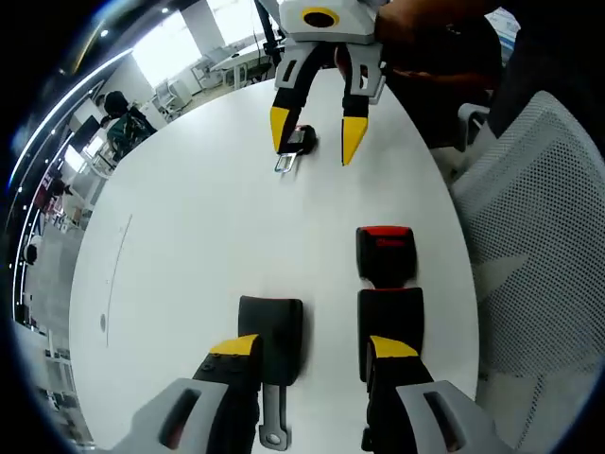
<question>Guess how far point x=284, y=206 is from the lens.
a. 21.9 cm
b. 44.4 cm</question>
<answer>a</answer>
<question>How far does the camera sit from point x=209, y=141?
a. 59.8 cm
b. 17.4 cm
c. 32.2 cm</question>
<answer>c</answer>
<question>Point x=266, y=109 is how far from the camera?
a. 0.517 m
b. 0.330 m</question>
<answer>b</answer>
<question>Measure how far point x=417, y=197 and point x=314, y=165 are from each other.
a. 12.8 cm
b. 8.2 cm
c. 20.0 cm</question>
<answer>a</answer>
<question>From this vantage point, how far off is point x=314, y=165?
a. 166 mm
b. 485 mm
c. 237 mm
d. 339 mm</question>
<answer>c</answer>
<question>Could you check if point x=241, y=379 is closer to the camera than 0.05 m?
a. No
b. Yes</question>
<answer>a</answer>
